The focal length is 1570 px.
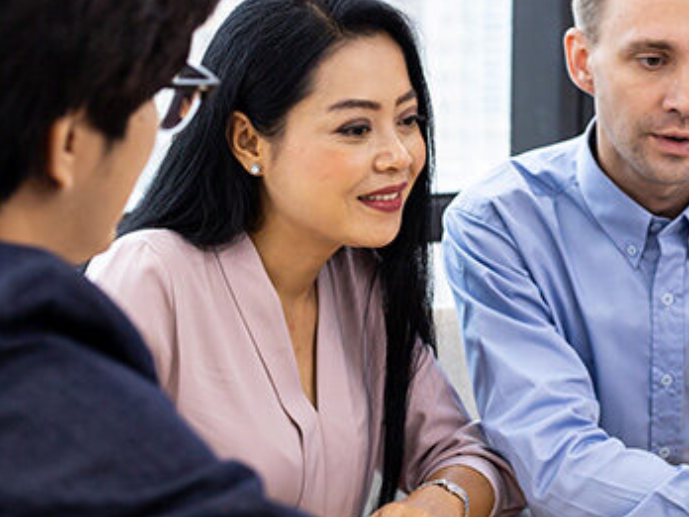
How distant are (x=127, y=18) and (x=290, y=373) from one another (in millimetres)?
970

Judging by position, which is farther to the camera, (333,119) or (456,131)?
(456,131)

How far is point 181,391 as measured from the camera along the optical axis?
5.88ft

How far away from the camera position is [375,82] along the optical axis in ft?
6.12

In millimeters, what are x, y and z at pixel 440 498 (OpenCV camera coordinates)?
(106, 265, 1734)

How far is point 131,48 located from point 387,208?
3.16ft

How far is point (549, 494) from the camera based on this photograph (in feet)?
5.74

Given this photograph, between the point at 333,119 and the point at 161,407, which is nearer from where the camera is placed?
the point at 161,407

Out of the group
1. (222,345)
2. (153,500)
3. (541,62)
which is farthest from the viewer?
(541,62)

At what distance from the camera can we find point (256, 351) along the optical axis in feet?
6.03

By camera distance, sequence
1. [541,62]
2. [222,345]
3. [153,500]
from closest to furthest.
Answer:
[153,500], [222,345], [541,62]

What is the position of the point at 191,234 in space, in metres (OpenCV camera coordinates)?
(-0.18, -0.03, 1.88)

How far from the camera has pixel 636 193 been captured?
2144mm

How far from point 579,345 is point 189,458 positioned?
130 centimetres

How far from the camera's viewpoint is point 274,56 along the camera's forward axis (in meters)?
1.85

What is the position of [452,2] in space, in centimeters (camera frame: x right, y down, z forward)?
(20, -48, 291)

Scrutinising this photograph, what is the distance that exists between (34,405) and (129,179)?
0.77ft

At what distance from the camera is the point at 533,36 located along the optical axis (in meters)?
2.88

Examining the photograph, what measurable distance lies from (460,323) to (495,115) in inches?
36.9

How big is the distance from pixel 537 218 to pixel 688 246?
206 mm

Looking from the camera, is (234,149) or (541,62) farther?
(541,62)

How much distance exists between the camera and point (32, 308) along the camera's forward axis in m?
0.85

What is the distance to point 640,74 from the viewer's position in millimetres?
2079
